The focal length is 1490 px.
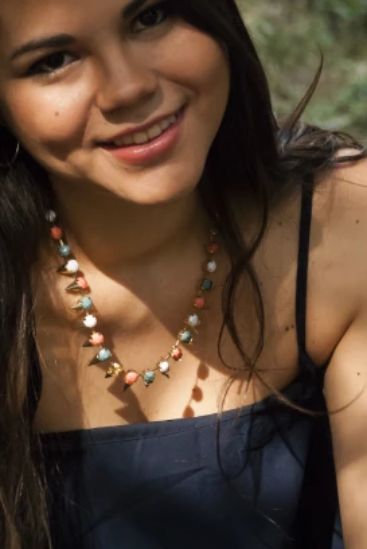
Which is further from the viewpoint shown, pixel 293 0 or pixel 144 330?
pixel 293 0

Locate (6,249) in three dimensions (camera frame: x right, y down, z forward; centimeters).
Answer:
(-26, -4, 219)

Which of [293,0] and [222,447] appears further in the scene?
[293,0]

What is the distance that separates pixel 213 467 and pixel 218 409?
90 millimetres

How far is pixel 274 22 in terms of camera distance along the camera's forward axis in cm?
649

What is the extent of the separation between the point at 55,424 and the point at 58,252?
0.27 meters

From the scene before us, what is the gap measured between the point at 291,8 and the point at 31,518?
190 inches

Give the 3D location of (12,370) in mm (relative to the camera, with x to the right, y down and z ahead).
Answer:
(-248, 140, 2156)

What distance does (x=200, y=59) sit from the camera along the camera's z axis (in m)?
2.06

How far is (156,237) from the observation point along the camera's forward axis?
2298 millimetres

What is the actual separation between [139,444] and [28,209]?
394 millimetres

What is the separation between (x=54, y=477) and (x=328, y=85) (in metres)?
4.17

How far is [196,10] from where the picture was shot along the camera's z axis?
6.72 feet

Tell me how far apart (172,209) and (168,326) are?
0.62 feet

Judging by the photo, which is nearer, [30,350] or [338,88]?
[30,350]

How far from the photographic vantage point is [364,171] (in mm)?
2314

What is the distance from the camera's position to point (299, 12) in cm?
664

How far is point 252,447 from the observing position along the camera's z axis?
2.28 m

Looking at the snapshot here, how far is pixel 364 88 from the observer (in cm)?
614

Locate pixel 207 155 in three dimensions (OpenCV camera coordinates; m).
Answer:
(0.04, -0.18, 2.28)

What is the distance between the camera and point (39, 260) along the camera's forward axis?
7.54 ft
